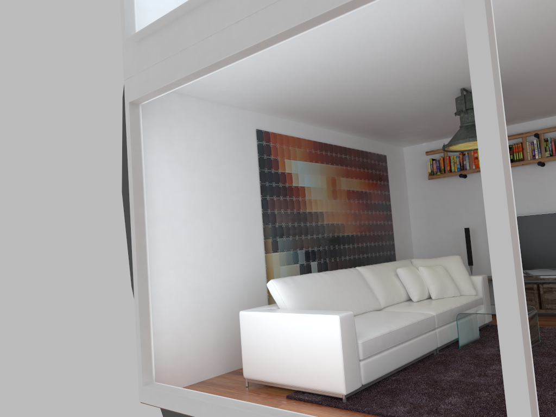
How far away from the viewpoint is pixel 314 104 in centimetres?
489

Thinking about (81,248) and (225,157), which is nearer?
(225,157)

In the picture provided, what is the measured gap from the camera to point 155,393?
11.5 ft

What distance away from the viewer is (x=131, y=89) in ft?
12.4

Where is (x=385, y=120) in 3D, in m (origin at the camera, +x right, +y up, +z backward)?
(1.29, 1.05, -5.77)

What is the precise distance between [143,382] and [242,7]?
2.65 metres

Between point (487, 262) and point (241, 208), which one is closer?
point (241, 208)

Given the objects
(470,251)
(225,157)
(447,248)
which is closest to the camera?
(225,157)

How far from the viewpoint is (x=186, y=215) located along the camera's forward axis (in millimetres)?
4179

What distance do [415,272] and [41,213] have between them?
12.8ft

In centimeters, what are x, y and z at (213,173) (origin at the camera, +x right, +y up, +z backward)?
(-60, 32, -447)

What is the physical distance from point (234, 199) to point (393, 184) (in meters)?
3.32

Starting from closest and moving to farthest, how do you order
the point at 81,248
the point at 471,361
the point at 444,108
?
1. the point at 471,361
2. the point at 81,248
3. the point at 444,108

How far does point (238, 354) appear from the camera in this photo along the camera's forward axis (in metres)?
4.46

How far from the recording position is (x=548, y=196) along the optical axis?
20.4 feet

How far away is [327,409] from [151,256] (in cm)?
178

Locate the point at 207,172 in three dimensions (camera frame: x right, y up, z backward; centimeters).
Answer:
(-65, 33, -442)

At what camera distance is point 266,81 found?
4.11m

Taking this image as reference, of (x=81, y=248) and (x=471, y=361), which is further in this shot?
(x=81, y=248)

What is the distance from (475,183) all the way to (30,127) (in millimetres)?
5642

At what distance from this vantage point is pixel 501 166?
1886 mm

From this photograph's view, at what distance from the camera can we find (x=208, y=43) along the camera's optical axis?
3.19 meters

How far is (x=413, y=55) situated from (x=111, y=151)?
3471 millimetres
